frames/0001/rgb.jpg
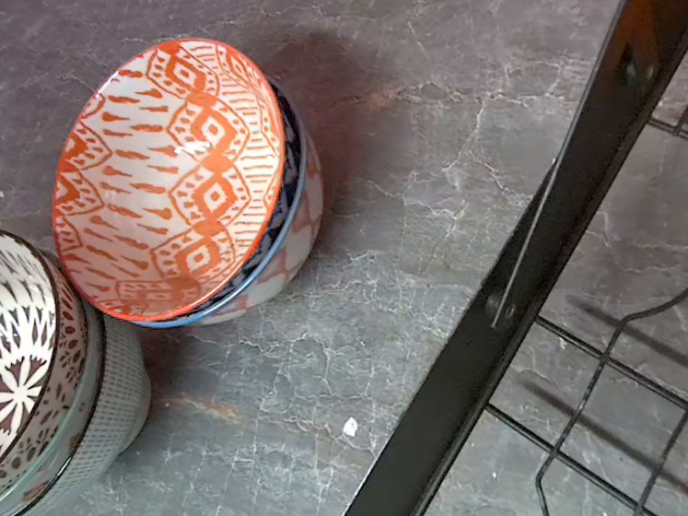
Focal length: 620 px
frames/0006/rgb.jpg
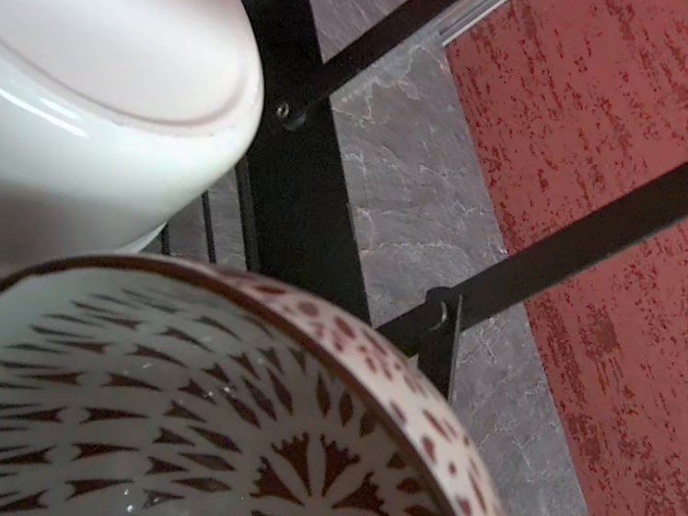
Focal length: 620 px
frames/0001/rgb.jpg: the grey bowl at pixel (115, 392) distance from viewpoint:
297 mm.
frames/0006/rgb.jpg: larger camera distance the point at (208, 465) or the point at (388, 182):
The point at (388, 182).
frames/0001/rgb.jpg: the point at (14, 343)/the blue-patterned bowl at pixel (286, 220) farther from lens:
The point at (14, 343).
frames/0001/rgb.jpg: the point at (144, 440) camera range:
346 mm.
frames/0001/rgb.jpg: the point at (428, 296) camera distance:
288 mm.
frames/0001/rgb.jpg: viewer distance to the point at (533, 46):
301 mm.
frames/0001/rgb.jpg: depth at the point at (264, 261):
267 mm.
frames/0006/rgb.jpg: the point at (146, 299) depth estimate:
112 mm.
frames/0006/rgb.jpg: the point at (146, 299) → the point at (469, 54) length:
564 mm.
